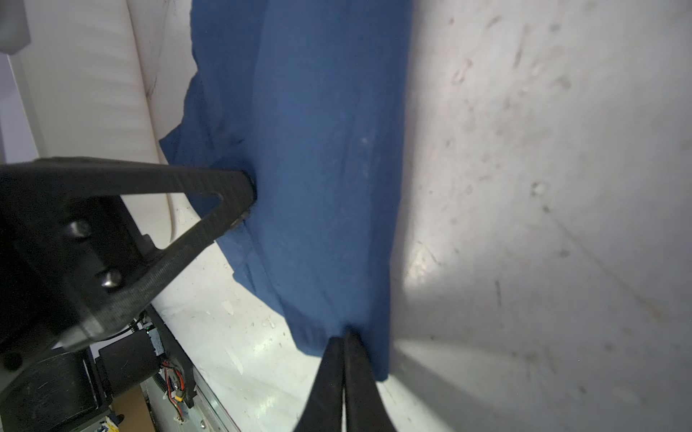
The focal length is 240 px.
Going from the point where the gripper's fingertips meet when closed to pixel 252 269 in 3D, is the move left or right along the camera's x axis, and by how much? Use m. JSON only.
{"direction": "left", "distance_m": 0.050}

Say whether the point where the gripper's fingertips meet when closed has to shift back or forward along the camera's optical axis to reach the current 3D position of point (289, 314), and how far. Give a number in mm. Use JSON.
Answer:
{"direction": "forward", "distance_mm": 26}

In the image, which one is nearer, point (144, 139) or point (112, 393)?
point (144, 139)

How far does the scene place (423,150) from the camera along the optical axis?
2.66 inches

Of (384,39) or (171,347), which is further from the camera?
(171,347)

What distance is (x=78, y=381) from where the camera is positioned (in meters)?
0.264

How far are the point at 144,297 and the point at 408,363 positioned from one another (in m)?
0.108

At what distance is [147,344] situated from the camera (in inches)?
12.65

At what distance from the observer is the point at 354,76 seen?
6.6cm

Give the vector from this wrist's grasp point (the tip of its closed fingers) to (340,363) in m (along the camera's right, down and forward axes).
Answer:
(0.001, -0.004, -0.017)

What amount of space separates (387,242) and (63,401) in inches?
15.33

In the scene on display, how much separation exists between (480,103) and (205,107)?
129mm

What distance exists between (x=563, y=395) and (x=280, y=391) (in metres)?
0.148

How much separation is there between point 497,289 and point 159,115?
0.791ft

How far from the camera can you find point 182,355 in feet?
0.985

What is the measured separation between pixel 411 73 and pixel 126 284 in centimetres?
12.8

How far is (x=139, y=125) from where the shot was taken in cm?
20.0

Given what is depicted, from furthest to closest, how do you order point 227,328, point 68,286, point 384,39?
point 227,328
point 68,286
point 384,39

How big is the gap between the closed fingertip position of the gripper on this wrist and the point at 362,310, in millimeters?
18

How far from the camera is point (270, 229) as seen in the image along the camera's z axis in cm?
11.4

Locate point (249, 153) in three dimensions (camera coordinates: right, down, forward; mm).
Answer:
(-43, -24, 114)

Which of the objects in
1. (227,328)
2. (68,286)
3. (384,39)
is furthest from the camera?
(227,328)

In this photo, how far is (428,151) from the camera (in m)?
0.067

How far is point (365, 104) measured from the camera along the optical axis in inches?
2.66

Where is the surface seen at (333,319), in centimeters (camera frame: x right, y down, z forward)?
(-0.4, 4.3, 10.1)

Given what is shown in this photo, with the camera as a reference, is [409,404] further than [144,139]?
No

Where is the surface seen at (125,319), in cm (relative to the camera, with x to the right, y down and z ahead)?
(-8.7, 4.2, 9.7)
